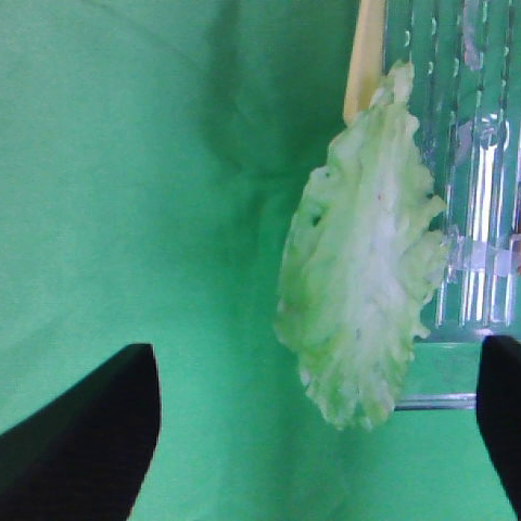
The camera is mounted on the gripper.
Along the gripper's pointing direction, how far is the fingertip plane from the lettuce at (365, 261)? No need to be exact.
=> Ignoring sideways offset, the lettuce at (365, 261) is ahead of the fingertips along the gripper's axis by 0.06 meters.
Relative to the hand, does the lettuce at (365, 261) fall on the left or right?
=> Measured against the claw, the lettuce at (365, 261) lies right.
